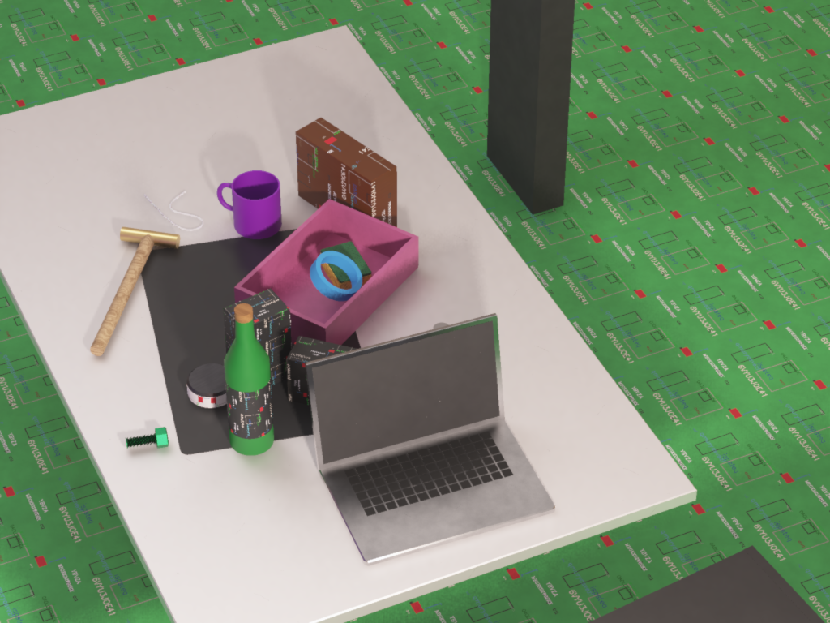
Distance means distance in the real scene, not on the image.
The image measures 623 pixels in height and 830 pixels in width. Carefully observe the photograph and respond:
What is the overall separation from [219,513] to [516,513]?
49.5 cm

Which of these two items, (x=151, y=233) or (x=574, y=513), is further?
(x=151, y=233)

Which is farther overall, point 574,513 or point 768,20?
point 768,20

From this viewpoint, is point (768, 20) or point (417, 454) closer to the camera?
point (417, 454)

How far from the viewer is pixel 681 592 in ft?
11.402

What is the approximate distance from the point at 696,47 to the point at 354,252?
1892mm

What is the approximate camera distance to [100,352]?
13.681ft

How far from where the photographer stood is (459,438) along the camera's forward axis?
401.1 cm

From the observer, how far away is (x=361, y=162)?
434.2cm

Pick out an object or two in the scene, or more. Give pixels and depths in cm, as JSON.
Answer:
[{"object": "can", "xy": [207, 386], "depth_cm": 407.0}, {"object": "hammer", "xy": [130, 278], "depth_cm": 429.8}]

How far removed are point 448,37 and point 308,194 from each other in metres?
1.579

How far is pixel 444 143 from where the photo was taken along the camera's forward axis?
5638 mm

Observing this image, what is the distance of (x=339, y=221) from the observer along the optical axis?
4397mm

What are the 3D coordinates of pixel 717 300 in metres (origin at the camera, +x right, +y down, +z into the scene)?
(0.675, -0.024, 5.216)

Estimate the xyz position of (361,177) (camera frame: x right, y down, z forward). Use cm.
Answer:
(-9.8, -24.8, 431.8)

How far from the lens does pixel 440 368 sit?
12.961ft

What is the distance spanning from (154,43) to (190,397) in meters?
2.057

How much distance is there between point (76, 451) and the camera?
4865 mm
